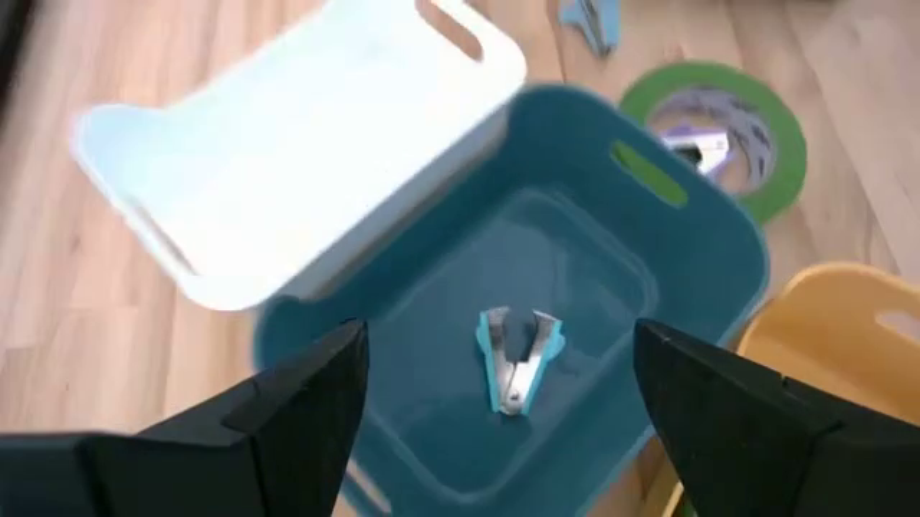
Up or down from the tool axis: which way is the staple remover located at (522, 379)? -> down
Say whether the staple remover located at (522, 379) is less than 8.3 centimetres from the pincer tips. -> nope
